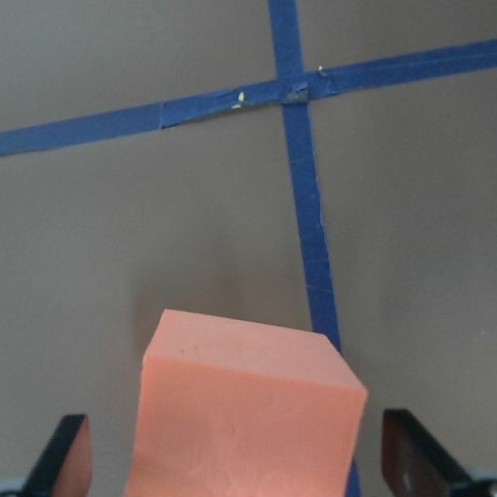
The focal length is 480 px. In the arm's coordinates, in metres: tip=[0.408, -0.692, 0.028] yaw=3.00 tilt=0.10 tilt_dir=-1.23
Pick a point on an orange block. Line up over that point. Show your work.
Orange block: pixel (251, 406)
Where the gripper would land: (232, 423)
Error right in the image: about 0.005 m
Error up in the image: about 0.017 m
Image right, in the arm's axes = (cos(yaw), sin(yaw)) = (cos(3.00), sin(3.00)) = (-0.990, 0.141)
Image up, in the arm's axes = (-sin(yaw), cos(yaw)) = (-0.141, -0.990)
Move = error right * image right + error up * image up = 0.005 * (-0.990, 0.141) + 0.017 * (-0.141, -0.990) = (-0.007, -0.016) m
New position = tip + move = (0.408, -0.692) + (-0.007, -0.016) = (0.401, -0.708) m
Length of the move = sqrt((-0.007)^2 + (-0.016)^2) = 0.017 m
Lined up to begin with (within 0.02 m)? 0.017 < 0.02, so yes
